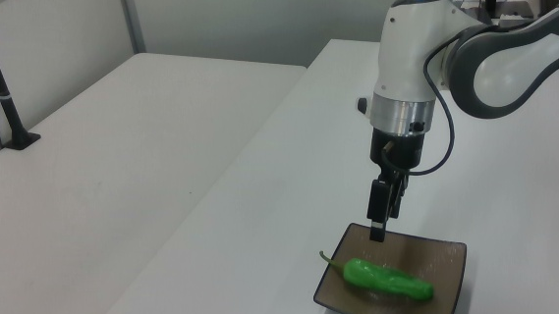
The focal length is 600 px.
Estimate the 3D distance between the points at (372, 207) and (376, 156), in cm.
7.4
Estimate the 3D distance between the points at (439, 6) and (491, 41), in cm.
9.5
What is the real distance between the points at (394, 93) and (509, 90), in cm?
15.5
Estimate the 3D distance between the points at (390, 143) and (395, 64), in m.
0.115
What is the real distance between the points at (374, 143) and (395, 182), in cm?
6.4
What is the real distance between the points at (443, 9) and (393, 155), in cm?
20.5
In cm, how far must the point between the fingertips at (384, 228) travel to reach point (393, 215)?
4.4
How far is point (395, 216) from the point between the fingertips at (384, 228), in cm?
4.4
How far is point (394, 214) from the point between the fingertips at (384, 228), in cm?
4.4
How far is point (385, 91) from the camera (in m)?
0.815
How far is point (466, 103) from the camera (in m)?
0.736
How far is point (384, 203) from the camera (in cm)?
84.4
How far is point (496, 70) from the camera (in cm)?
70.1
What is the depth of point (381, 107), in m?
0.826
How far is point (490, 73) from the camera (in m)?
0.702
